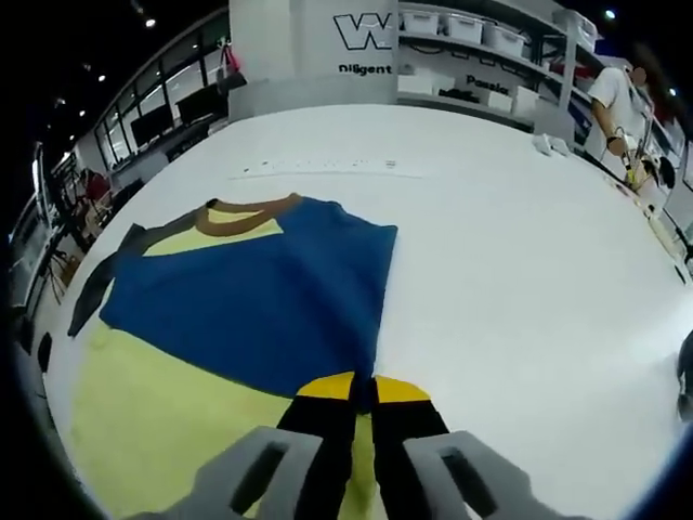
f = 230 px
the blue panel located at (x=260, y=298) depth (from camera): 15 cm.
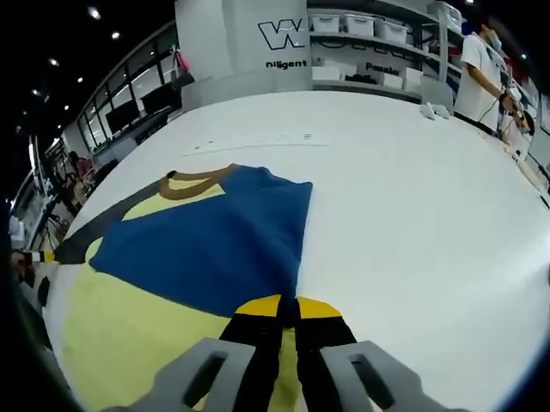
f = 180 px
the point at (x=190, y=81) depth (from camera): 162 cm.
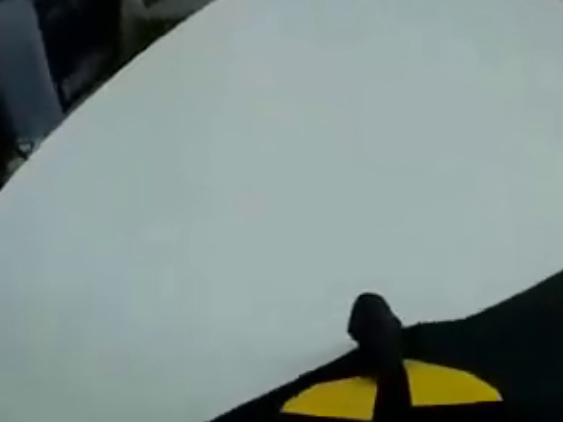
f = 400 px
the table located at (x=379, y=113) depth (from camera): 26 cm.
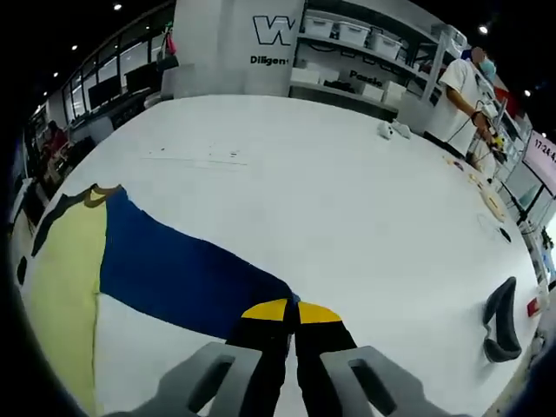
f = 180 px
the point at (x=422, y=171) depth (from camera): 44 cm.
